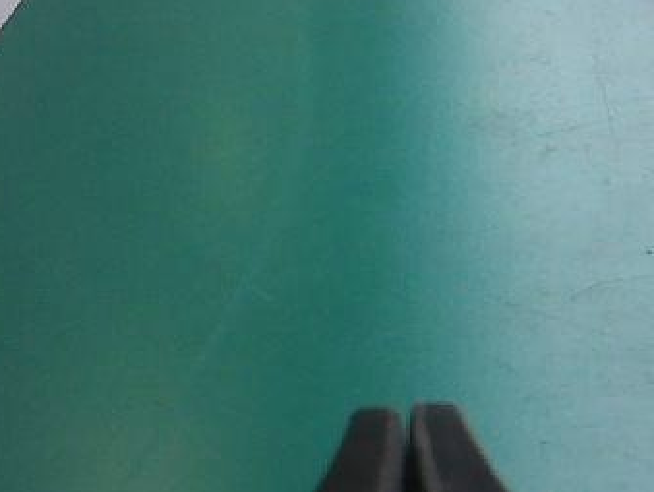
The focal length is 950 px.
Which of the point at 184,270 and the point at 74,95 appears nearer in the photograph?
the point at 184,270

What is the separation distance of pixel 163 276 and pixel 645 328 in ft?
0.623

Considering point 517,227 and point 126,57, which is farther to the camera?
point 126,57

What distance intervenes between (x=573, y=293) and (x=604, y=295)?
0.037ft

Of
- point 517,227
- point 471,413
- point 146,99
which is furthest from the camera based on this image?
point 146,99

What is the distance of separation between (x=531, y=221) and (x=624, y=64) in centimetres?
12.8

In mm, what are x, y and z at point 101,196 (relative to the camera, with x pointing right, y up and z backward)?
(-101, 22, -440)

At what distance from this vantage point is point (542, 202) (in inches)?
15.66

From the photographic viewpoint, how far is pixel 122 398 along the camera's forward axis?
13.76 inches

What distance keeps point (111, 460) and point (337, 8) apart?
309mm

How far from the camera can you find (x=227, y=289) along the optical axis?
384mm

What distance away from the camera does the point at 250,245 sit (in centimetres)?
40.2

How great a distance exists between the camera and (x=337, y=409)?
1.088 feet

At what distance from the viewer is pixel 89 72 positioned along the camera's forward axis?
1.713 feet

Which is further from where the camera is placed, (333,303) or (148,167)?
(148,167)

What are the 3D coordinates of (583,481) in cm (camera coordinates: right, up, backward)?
(8.0, -7.4, -29.7)

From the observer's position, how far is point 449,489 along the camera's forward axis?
0.094 meters

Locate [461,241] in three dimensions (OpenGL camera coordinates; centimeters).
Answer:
(5.5, 0.2, -38.6)

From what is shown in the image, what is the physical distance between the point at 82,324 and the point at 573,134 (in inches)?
8.97

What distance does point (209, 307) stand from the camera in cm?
37.8

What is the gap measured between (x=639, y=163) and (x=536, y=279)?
86mm

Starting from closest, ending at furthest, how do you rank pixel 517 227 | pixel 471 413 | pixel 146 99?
pixel 471 413
pixel 517 227
pixel 146 99

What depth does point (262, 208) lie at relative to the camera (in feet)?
1.374
